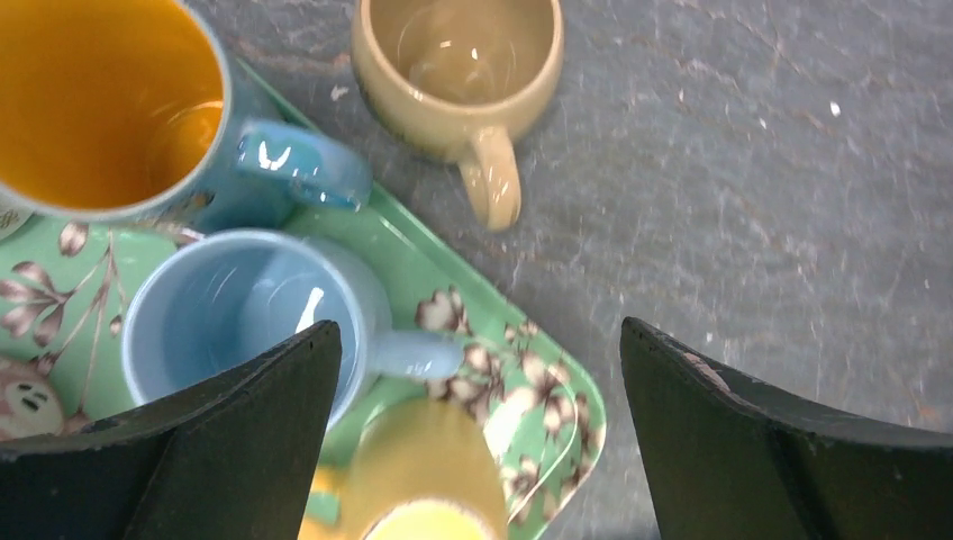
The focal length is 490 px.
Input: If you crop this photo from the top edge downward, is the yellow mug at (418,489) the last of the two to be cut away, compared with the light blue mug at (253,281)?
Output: yes
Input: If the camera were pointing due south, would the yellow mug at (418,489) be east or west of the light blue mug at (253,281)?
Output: west
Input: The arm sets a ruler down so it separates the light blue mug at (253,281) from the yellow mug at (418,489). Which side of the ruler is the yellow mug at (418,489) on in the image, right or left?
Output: right
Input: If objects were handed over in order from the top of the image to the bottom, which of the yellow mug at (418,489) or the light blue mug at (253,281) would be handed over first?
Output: the light blue mug
